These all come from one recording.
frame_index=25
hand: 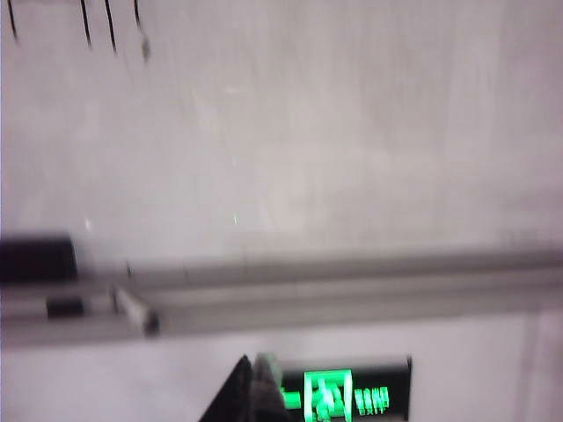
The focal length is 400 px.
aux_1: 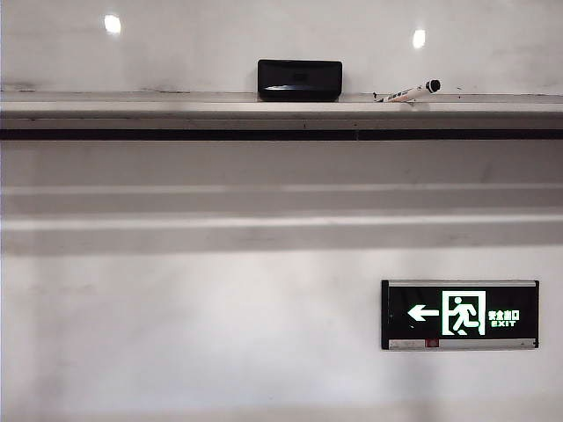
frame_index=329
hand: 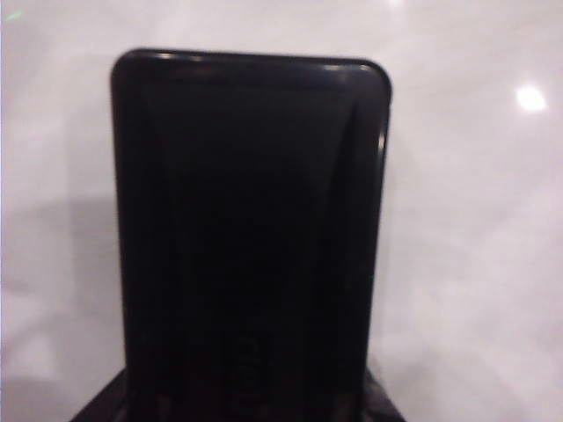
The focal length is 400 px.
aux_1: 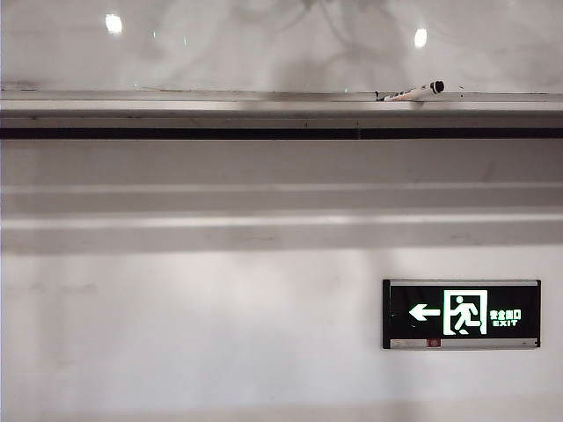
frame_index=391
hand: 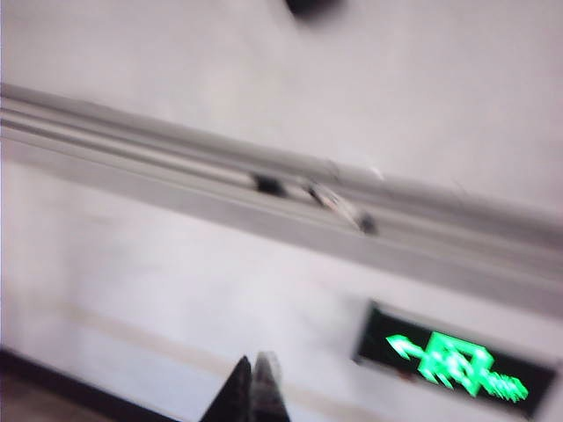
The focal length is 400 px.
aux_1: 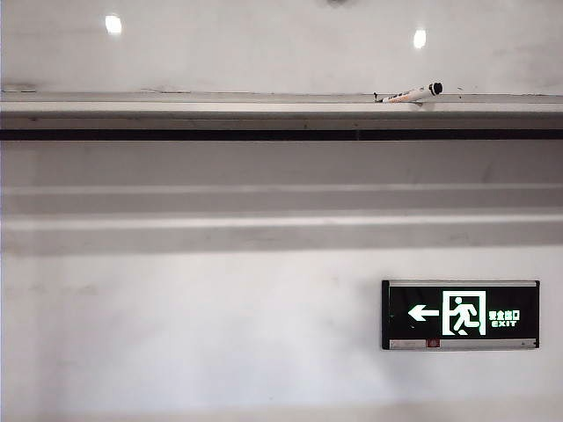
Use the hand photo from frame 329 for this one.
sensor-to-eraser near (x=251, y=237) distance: 3.1 inches
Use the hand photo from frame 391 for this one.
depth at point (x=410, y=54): 15.4 inches
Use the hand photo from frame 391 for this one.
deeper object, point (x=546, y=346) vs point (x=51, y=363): point (x=51, y=363)
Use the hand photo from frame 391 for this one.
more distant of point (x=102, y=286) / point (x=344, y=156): point (x=102, y=286)
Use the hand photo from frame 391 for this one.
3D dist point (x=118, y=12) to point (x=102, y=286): 29.7 inches
